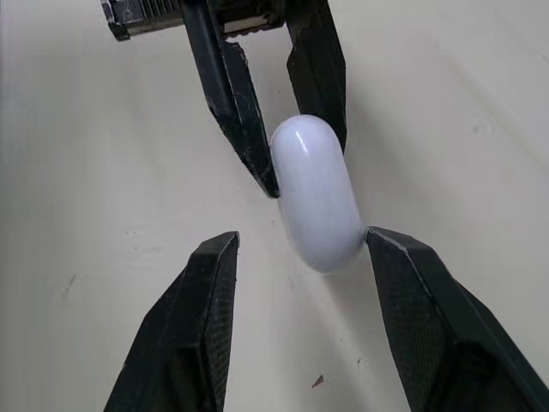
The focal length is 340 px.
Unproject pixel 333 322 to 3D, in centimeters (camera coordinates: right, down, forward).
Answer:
(3.0, 6.0, 17.4)

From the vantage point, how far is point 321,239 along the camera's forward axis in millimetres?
98

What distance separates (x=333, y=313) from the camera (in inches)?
6.91

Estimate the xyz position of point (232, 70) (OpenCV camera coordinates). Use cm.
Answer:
(-1.4, -4.3, 10.5)

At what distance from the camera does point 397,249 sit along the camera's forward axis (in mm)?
80

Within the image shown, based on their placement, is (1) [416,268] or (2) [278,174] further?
(2) [278,174]

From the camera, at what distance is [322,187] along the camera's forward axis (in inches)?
3.85

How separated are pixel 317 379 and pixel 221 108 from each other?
0.134m

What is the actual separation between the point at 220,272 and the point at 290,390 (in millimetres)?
114

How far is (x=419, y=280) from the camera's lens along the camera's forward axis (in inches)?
2.72

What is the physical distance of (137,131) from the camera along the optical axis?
23.3 cm

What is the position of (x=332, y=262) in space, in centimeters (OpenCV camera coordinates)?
(1.7, 1.6, 10.1)

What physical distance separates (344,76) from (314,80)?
1.1cm

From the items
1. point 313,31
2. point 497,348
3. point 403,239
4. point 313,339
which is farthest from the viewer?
point 313,339

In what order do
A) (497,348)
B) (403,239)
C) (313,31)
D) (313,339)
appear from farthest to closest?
(313,339) > (313,31) > (403,239) > (497,348)

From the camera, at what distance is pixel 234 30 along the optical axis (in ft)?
0.449

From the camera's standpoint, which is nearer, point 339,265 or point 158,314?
point 158,314

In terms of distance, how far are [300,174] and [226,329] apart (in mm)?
47

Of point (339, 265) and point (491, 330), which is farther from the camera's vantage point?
point (339, 265)

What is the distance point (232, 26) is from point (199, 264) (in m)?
0.103

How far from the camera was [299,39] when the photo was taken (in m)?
0.127

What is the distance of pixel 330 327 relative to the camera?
17.3 cm
